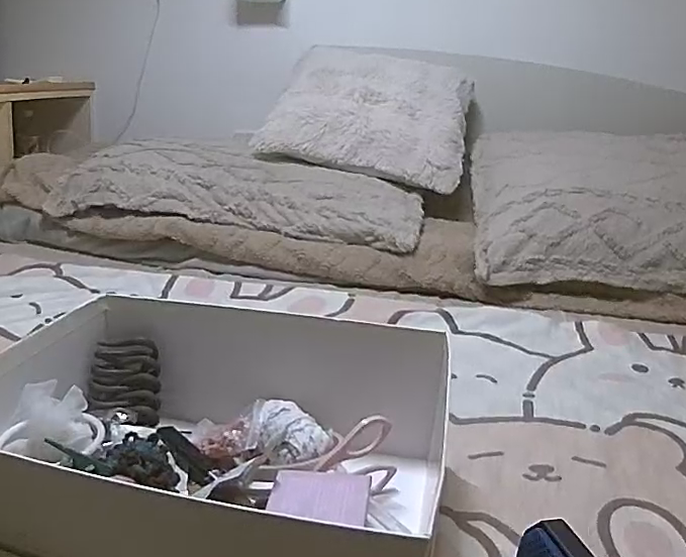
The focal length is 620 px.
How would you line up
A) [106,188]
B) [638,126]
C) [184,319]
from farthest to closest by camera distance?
[638,126], [106,188], [184,319]

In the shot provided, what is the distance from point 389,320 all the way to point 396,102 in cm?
51.7

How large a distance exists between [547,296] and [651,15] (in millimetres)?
780

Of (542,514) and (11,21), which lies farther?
(11,21)

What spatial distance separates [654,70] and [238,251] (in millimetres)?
1015

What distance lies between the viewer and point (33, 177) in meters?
1.116

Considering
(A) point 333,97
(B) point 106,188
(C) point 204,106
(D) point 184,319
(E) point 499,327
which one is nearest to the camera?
(D) point 184,319

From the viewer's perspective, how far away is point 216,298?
889mm

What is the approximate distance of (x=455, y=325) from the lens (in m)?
0.828

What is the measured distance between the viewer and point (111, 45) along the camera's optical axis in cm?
143.3

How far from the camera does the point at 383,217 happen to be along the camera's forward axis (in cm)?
104.6

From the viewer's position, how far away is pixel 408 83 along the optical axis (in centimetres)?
119.4

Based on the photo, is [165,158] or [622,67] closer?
[165,158]

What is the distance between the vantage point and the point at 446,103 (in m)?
1.187

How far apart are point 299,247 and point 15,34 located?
1119 mm

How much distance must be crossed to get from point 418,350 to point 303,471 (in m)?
0.141

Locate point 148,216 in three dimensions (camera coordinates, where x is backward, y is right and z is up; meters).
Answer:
(-1.045, -0.335, 0.112)

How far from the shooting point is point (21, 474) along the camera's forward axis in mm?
274

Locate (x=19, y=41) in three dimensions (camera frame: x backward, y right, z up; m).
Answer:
(-1.460, -0.854, 0.677)

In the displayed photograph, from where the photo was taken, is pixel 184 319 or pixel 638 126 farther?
pixel 638 126

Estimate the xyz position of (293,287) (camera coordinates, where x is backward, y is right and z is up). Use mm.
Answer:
(-933, -74, -13)

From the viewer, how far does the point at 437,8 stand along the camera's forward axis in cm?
129.6

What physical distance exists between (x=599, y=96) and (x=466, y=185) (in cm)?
41.3
